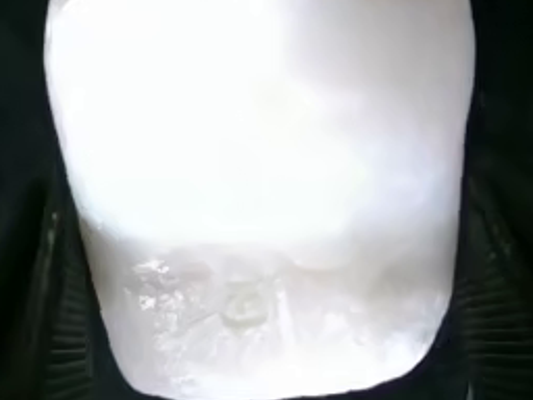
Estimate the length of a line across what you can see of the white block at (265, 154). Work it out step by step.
Actual span: about 6.2 cm
Edge pixels: (69, 177), (464, 131)
Apparent span = sqrt((464 - 69)^2 + (177 - 131)^2) = 398 px
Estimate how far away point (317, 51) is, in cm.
9.3
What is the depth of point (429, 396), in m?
0.15
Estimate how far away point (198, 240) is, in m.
0.11
